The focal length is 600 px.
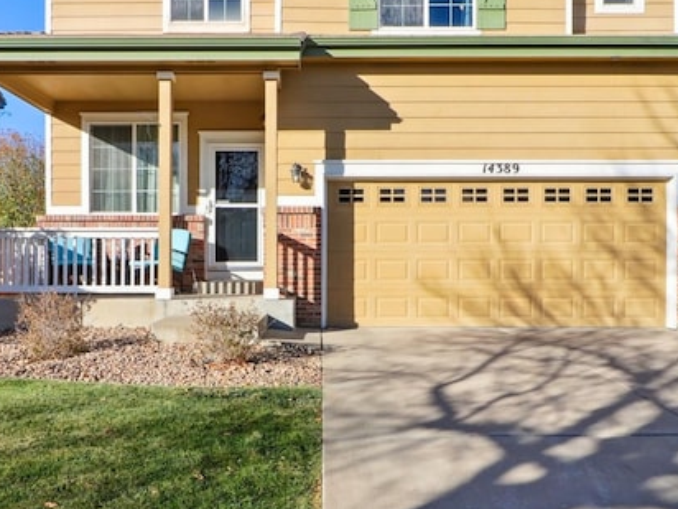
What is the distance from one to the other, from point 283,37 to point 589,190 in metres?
5.02

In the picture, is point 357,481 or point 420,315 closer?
point 357,481

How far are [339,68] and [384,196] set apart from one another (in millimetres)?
2013

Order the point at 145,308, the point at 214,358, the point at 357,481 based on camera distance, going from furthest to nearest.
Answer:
the point at 145,308 > the point at 214,358 > the point at 357,481

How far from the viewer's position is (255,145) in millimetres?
9985

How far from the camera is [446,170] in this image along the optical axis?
9129mm

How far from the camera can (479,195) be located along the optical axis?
9227 millimetres

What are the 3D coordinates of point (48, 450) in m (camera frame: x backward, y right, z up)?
(-3.78, -1.86, -1.25)

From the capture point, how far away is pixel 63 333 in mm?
6450

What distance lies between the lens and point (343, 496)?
10.7 feet

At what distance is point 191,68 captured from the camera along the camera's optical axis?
8245 millimetres

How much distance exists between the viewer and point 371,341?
7879 mm

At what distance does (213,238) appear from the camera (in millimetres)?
9853

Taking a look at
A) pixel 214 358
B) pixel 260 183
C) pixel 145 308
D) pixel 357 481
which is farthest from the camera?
pixel 260 183

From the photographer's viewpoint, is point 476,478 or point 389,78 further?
point 389,78

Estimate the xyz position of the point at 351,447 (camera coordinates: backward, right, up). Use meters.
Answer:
(-3.98, 0.08, -1.28)

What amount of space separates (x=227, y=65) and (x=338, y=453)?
5945 mm

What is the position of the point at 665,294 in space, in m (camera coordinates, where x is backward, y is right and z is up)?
(-9.17, 4.87, -0.60)

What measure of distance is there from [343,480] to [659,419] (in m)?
2.72

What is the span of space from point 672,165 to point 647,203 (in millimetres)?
636

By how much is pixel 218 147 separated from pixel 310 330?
3537mm

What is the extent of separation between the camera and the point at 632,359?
6871mm

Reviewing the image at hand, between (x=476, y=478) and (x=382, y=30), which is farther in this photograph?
(x=382, y=30)
